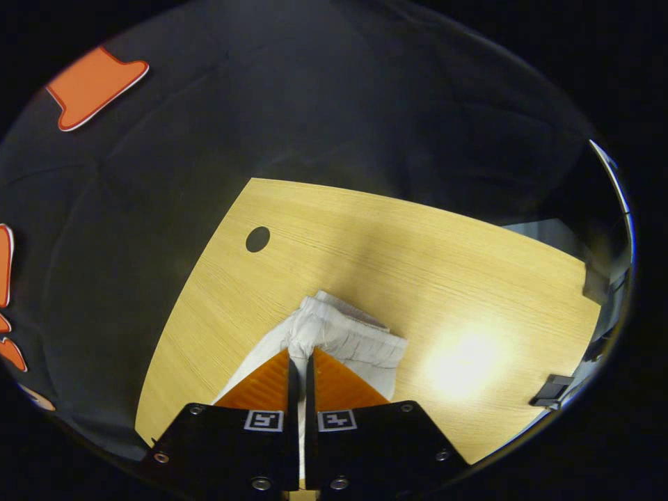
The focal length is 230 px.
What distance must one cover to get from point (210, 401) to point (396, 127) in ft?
2.636

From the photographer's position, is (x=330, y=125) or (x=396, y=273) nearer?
(x=396, y=273)

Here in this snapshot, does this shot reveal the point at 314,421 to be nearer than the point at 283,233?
Yes

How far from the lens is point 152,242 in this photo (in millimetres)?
285

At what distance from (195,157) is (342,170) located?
37.2cm

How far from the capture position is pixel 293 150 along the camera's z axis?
469 millimetres

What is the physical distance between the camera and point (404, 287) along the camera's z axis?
0.841 ft

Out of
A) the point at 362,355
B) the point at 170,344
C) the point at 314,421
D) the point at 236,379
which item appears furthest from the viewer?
the point at 170,344

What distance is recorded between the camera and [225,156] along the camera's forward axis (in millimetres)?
354

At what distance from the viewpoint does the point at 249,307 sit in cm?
31.0

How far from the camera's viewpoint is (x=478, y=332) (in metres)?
0.200

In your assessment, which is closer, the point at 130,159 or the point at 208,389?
the point at 130,159

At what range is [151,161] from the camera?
0.225 metres

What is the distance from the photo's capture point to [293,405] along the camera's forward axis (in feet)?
0.249

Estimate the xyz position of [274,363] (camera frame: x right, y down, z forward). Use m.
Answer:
(-0.032, 0.075, 0.112)

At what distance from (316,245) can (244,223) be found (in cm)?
17.0

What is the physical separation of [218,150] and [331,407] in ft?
1.441

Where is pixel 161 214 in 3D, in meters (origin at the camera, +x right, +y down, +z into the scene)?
(-0.282, -0.072, 0.284)

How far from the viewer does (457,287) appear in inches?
9.22

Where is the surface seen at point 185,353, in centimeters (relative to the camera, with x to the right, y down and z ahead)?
(-26.8, 22.1, 30.5)

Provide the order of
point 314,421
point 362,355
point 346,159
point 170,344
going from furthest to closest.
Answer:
point 346,159
point 170,344
point 362,355
point 314,421

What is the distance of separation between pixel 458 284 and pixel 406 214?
0.424 ft

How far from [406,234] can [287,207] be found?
0.211 m
